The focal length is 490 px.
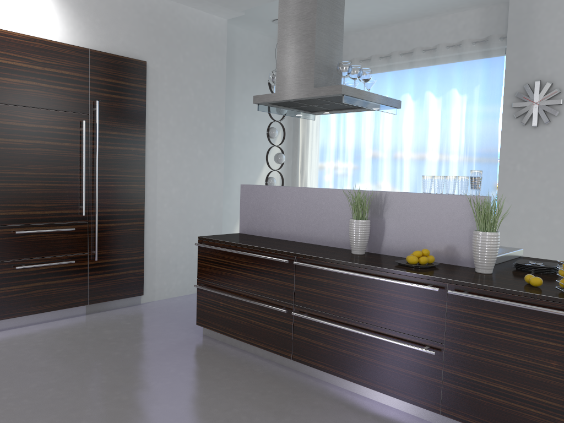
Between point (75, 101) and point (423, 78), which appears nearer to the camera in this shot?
point (75, 101)

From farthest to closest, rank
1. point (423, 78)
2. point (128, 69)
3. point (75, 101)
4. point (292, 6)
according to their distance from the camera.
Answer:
1. point (423, 78)
2. point (128, 69)
3. point (75, 101)
4. point (292, 6)

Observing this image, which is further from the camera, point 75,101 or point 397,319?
point 75,101

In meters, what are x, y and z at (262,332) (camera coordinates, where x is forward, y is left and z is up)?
(3.64, 0.15, -0.90)

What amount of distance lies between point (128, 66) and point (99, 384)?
304 cm

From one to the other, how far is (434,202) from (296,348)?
1.37m

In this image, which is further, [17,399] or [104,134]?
[104,134]

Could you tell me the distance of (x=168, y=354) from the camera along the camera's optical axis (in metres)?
3.72

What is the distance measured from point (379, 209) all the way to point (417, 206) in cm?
30

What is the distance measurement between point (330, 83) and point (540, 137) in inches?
109

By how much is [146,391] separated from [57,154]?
2.37 meters

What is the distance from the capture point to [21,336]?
4.03 meters

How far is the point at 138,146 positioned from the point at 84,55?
97 centimetres

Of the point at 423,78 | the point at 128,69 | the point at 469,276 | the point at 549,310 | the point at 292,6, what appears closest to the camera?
the point at 549,310

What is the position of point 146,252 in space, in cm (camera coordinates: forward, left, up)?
(515, 143, -43)

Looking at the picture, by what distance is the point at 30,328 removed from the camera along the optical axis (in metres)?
4.23

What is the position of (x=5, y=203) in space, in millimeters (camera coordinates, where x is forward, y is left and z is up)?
(4064, 2303, 66)

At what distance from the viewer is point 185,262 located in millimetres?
5544

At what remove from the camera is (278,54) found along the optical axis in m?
4.17

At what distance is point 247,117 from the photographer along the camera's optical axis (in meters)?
7.24

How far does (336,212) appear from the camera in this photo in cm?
373

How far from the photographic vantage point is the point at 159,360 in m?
3.60

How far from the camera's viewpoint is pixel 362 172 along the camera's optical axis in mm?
7062
